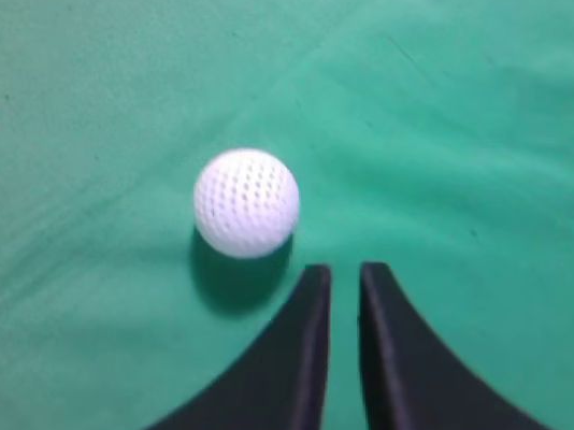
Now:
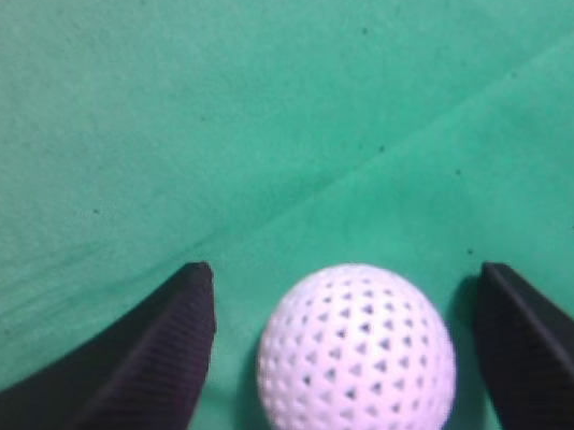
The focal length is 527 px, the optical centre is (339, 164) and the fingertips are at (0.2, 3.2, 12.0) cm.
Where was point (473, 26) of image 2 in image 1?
[291, 23]
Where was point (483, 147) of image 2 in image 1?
[309, 88]
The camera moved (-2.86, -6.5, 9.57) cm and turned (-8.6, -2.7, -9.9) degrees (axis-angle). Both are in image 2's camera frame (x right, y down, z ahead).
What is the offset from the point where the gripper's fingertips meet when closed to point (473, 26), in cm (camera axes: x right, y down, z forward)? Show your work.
Same point in image 1: (291, 23)
Lens distortion: small
Without the rotation = (291, 23) rotated by (8.6, 2.7, 9.9) degrees = (347, -70)
Shift in x = 347 - 473 = -126 px
Pixels from centre = 347 - 339 = 8 px
Depth = (focal length * move right - pixels from centre * move ahead) / shift = (527 * (-2.86) - 8 * 9.57) / (-126) = (-1507.22 - 76.56) / (-126) = -1583.78 / (-126) = 12.6 cm
Right of the camera = (x - centre x) * depth / focal length = (473 - 339) * 12.6 / 527 = 3.2 cm
Down from the camera = (y - centre y) * depth / focal length = (26 - 164) * 12.6 / 527 = -3.3 cm
Offset = (right, down, depth) - fingertips = (3.2, -3.3, 12.6) - (0.2, 3.2, 12.0) = (3.0, -6.5, 0.6) cm
Would the fingertips close on that exact spot? no
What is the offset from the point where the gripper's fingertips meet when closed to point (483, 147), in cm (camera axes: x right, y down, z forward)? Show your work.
Same point in image 1: (309, 88)
Lens distortion: small
Without the rotation = (309, 88) rotated by (8.6, 2.7, 9.9) degrees = (354, 3)
Shift in y = 3 - 147 = -144 px
Pixels from centre = 3 - 164 = -161 px
Depth = (focal length * move down - pixels from centre * move ahead) / shift = (527 * (-6.5) - (-161) * 9.57) / (-144) = (-3425.5 - (-1540.77)) / (-144) = -1884.73 / (-144) = 13.1 cm
Right of the camera = (x - centre x) * depth / focal length = (483 - 339) * 13.1 / 527 = 3.6 cm
Down from the camera = (y - centre y) * depth / focal length = (147 - 164) * 13.1 / 527 = -0.4 cm
Offset = (right, down, depth) - fingertips = (3.6, -0.4, 13.1) - (0.2, 3.2, 12.0) = (3.4, -3.6, 1.1) cm
Would the fingertips close on that exact spot? no
